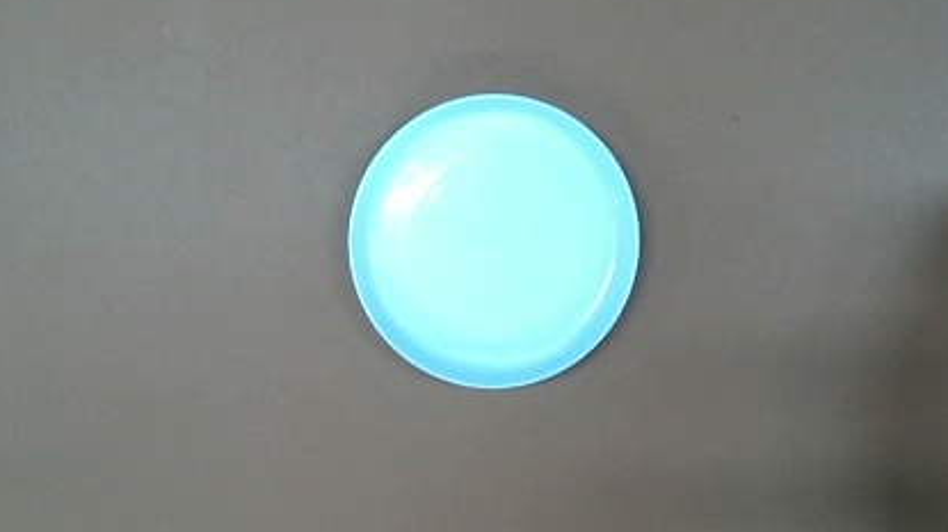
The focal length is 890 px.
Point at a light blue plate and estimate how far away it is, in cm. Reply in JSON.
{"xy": [494, 224], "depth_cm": 57.4}
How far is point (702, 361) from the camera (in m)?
0.585
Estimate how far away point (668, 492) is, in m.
0.601
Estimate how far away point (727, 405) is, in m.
0.589
